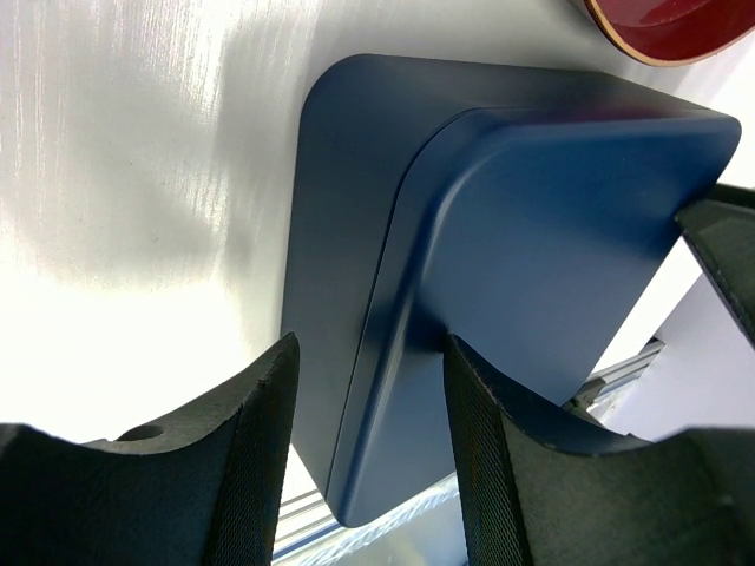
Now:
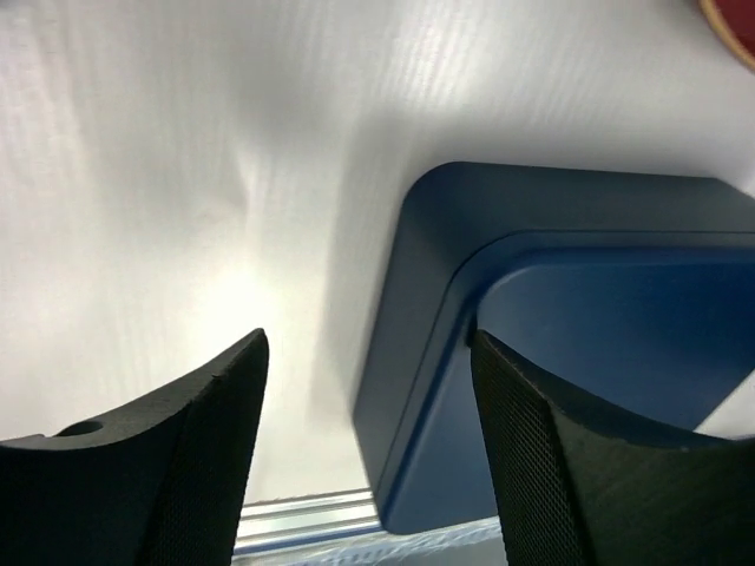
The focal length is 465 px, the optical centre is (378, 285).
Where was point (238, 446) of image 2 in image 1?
on the gripper
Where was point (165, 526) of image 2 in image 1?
on the gripper
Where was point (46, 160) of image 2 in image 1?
out of view
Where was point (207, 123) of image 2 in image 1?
out of view
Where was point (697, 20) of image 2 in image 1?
out of view
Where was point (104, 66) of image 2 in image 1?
out of view
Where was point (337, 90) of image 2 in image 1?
out of view
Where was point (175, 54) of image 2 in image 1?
out of view
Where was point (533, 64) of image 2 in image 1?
out of view
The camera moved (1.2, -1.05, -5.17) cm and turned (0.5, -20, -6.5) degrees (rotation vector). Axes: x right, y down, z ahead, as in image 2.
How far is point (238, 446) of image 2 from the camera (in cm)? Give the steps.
In image 1: it moves with the camera, so can't triangulate
Depth by eye ≈ 11.6 cm
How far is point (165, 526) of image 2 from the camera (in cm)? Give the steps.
In image 1: it moves with the camera, so can't triangulate
Depth by eye ≈ 7.6 cm
